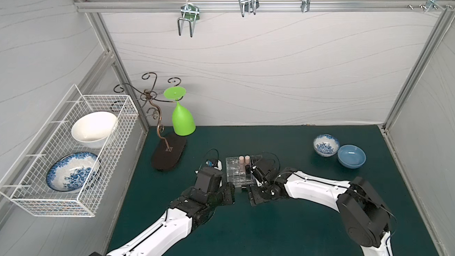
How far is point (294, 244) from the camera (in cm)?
87.5
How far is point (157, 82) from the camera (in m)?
0.938
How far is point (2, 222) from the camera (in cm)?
52.4
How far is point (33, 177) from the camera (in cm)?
59.7
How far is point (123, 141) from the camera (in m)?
0.738
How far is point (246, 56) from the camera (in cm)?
98.1
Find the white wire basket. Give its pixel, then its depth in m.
(63, 170), 0.643 m
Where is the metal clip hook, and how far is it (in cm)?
(306, 3), 80.2 cm
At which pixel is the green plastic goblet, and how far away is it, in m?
(184, 124), 0.938 m
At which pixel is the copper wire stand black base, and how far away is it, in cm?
(168, 152), 111.4 cm
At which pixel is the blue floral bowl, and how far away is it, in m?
(325, 145), 1.146 m
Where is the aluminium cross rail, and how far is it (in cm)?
(425, 1), 80.1 cm
